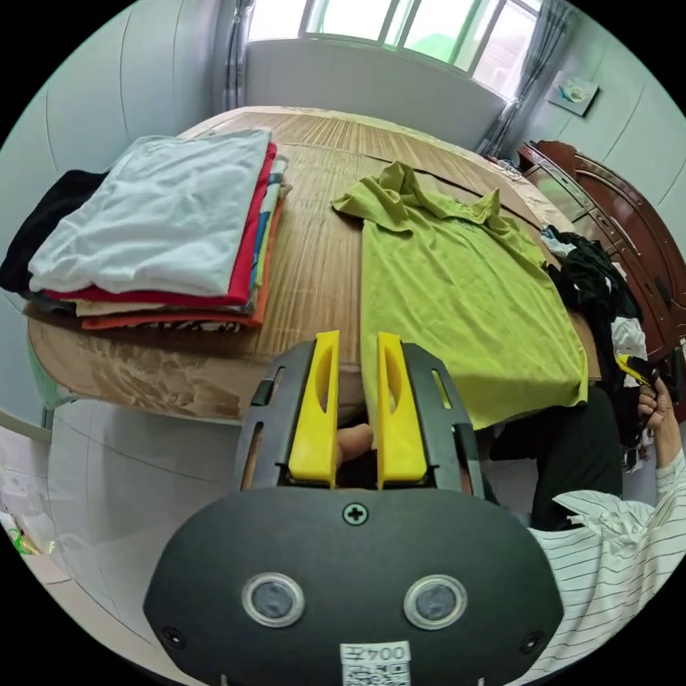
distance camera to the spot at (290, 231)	403 millimeters
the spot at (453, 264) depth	443 millimeters
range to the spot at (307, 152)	595 millimeters
